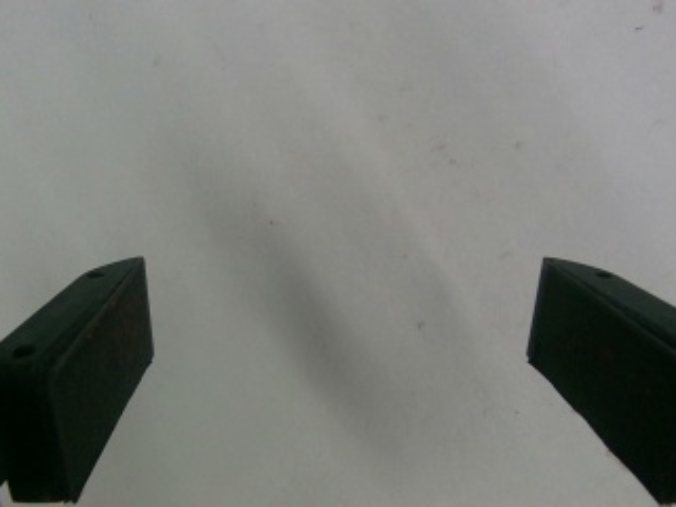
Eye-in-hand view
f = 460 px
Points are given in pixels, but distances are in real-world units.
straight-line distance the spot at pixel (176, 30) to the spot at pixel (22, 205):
0.08 m
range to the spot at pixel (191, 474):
0.16 m
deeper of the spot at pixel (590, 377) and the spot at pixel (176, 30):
the spot at pixel (176, 30)
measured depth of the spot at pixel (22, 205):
0.15 m
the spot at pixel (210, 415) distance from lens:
0.16 m
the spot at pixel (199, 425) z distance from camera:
0.16 m
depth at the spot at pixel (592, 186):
0.15 m
